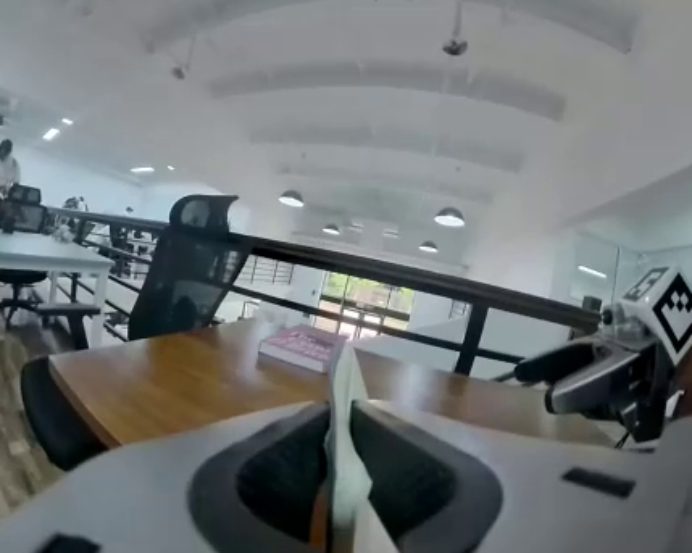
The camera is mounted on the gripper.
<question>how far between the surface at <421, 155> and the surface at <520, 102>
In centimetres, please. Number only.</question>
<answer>205</answer>
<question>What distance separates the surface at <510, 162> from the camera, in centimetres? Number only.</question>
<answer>381</answer>
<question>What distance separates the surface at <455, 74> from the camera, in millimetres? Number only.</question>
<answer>2488</answer>
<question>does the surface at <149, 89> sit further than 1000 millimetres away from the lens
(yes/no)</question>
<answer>yes</answer>
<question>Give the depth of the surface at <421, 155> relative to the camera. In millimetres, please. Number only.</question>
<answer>4341</answer>
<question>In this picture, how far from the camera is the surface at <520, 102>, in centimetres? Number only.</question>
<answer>249</answer>
